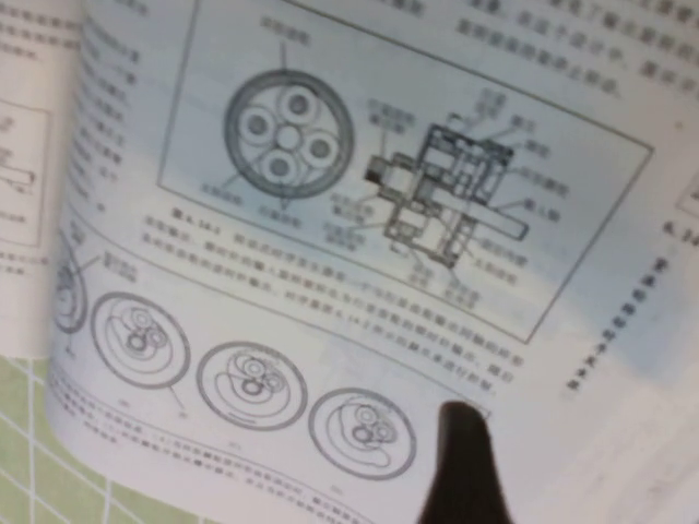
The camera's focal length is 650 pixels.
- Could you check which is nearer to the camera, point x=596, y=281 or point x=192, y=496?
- Should be point x=596, y=281.
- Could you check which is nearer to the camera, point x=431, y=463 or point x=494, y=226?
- Should be point x=494, y=226.
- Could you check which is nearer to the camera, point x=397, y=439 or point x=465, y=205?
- Should be point x=465, y=205.
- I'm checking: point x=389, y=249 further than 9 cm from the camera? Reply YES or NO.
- YES
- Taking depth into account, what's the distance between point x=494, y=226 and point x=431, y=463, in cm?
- Around 7.0 cm, point to point.
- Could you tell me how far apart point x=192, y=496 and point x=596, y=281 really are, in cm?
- I get 14.8 cm.
